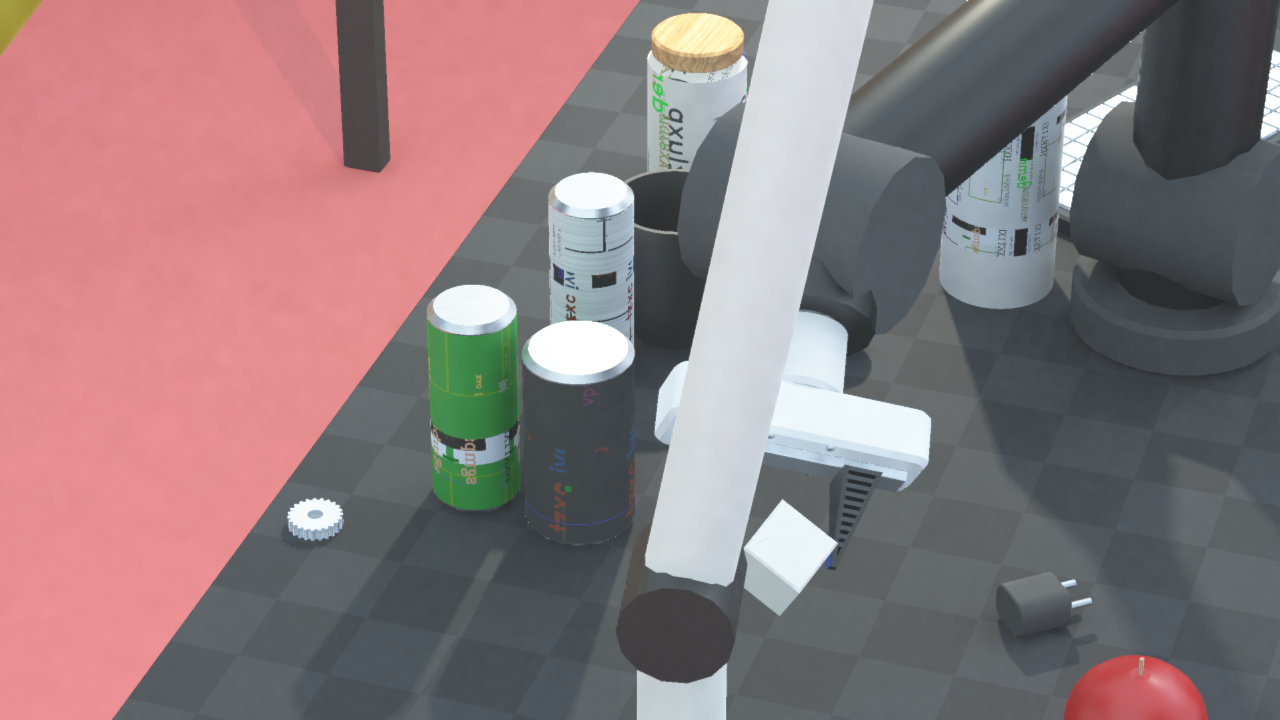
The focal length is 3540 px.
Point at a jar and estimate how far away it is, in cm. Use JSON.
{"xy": [691, 84], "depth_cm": 239.1}
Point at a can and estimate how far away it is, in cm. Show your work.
Position in the image: (579, 432)
Edge pixels: (578, 321), (578, 545)
Apparent size = 545 - 321 = 224 px
True size ≈ 13.4 cm
Distance from the camera = focal length × true size / apparent size = 3540 × 13.4 / 224 = 211.8 cm
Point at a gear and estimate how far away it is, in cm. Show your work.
Position in the image: (315, 519)
Edge pixels: (288, 519), (342, 519)
Apparent size = 342 - 288 = 54 px
True size ≈ 3.2 cm
Distance from the camera = focal length × true size / apparent size = 3540 × 3.2 / 54 = 209.8 cm
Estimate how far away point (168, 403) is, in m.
3.936
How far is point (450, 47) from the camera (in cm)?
464.2
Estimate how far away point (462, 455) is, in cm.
210.9
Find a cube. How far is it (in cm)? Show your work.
Position in the image: (784, 557)
Edge pixels: (752, 594), (809, 522)
Apparent size = √((809 - 752)² + (594 - 522)²) = 92 px
True size ≈ 5.0 cm
Distance from the camera = focal length × true size / apparent size = 3540 × 5.0 / 92 = 192.4 cm
